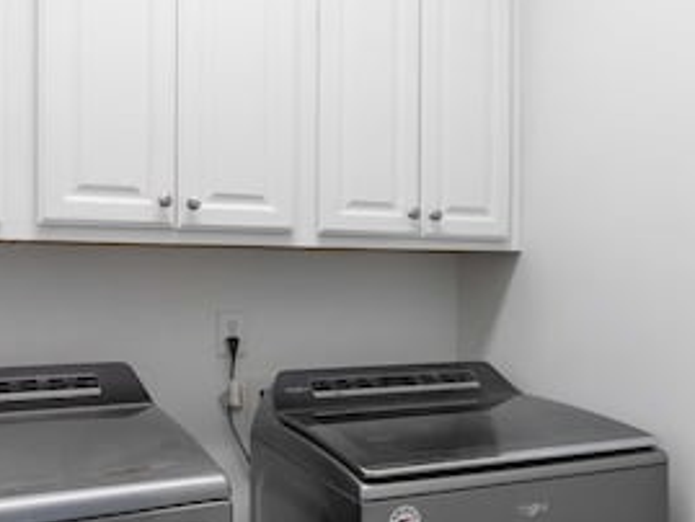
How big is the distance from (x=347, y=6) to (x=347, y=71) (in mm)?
147

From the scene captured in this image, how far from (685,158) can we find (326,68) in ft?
2.71

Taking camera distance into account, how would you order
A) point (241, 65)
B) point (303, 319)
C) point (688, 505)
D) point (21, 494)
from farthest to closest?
point (303, 319) → point (241, 65) → point (688, 505) → point (21, 494)

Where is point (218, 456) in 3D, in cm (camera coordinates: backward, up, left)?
(-192, -53, 34)

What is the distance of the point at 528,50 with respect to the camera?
2014 mm

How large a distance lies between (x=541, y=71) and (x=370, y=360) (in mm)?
914

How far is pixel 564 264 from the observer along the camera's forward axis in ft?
6.00

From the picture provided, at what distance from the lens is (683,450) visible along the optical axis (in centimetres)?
146

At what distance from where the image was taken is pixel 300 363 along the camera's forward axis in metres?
2.04

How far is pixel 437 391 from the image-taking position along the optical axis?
1902 millimetres

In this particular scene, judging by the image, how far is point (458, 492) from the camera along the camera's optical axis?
1.25 metres

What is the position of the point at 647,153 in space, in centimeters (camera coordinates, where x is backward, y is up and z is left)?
(-162, 23, -66)

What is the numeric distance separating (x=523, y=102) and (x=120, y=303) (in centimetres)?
118

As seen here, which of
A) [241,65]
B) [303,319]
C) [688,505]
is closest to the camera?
[688,505]

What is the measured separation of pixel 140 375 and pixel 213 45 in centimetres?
82

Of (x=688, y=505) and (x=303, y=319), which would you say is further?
(x=303, y=319)

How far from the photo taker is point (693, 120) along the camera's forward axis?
1.51 meters

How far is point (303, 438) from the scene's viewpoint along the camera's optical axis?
4.86 feet

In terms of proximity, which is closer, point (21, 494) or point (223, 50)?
point (21, 494)

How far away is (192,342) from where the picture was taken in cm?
194

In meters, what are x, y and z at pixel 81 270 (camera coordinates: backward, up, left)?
(-1.85, -0.03, 0.65)

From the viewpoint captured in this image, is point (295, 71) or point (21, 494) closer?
point (21, 494)

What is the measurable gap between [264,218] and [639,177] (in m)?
0.84
